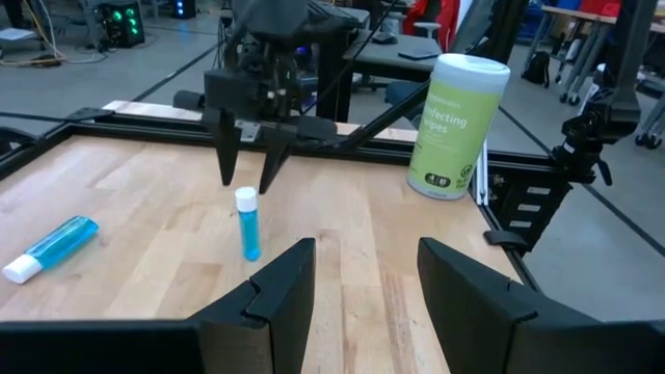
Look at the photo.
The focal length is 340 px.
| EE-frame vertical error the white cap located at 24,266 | down: 135 mm |
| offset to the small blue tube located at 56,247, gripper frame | left: 319 mm, then down: 130 mm, then forward: 226 mm |
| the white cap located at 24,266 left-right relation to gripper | left |
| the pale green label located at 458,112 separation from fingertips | 438 mm |
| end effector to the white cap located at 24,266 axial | 198 mm |
